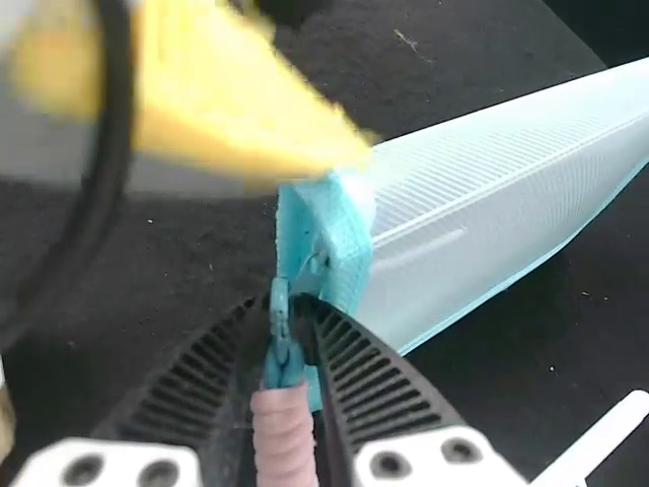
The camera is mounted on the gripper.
Checking: how far is the spot at pixel x=501, y=303 from the spot at pixel x=544, y=284?
1: 17 millimeters 2: 64 millimeters 3: 33 millimeters
3: 33 millimeters
Checking: how far is the spot at pixel x=418, y=311 from the spot at pixel x=345, y=368?
1: 54 millimeters 2: 31 millimeters 3: 95 millimeters
3: 95 millimeters
Checking: how far is the spot at pixel x=41, y=471 from the spot at pixel x=17, y=342?
1: 202 millimeters 2: 140 millimeters
2: 140 millimeters
Which is closer: the spot at pixel x=544, y=284, the spot at pixel x=345, y=368?
1: the spot at pixel x=345, y=368 2: the spot at pixel x=544, y=284
1: the spot at pixel x=345, y=368
